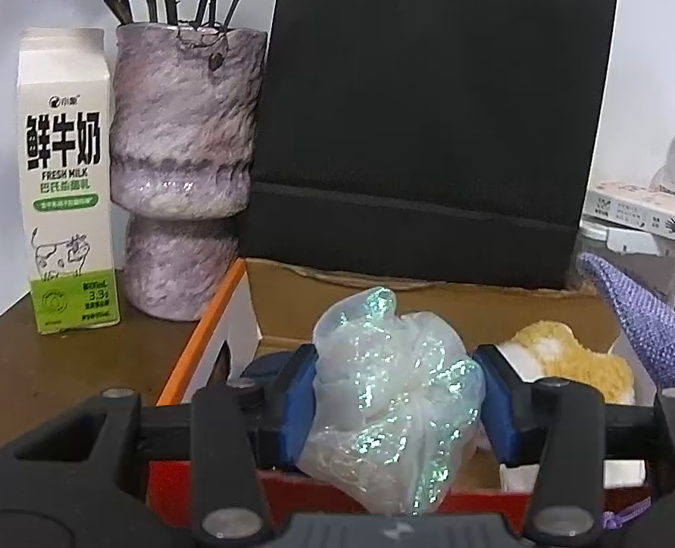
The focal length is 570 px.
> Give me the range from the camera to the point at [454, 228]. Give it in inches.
Approximately 16.4 inches
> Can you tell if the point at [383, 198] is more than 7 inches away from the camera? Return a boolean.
True
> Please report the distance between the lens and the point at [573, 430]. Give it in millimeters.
Approximately 84 millimeters
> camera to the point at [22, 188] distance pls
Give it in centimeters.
Approximately 36.6 centimeters
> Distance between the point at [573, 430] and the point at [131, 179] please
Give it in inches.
Approximately 15.4 inches
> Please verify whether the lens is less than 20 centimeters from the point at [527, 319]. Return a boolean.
False
